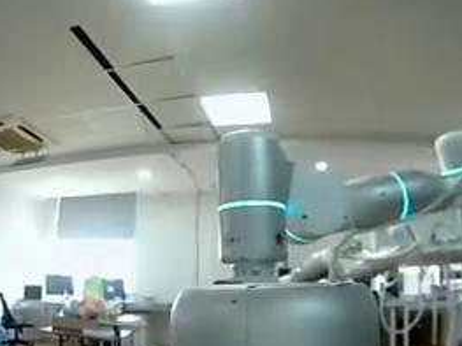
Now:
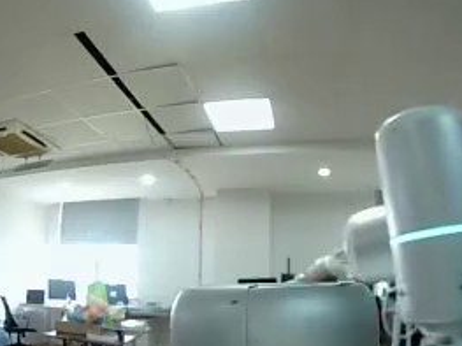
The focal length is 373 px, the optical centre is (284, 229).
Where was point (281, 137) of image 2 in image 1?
[279, 132]
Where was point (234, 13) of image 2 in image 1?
[230, 6]
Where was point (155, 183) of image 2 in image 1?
[151, 178]
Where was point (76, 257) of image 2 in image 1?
[73, 252]
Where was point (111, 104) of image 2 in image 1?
[107, 99]
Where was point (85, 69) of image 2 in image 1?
[81, 63]
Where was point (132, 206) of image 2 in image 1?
[129, 201]
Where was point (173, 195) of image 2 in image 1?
[169, 190]
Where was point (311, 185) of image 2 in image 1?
[309, 179]
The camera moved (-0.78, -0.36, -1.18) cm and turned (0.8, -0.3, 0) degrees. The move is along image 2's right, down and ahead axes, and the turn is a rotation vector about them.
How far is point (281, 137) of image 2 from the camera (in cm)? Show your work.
Match in image 1: (279, 132)
Lens distortion: small
Corrected for the turn = (279, 132) rotated by (-0.8, 0.3, 0) degrees = (281, 138)
Shift in y = 138 - 137 = 1 px, too small to triangulate
Estimated depth ≈ 397.6 cm
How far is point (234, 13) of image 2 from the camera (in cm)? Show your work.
Match in image 1: (230, 6)
Lens distortion: too large to triangulate
Estimated depth ≈ 200.3 cm
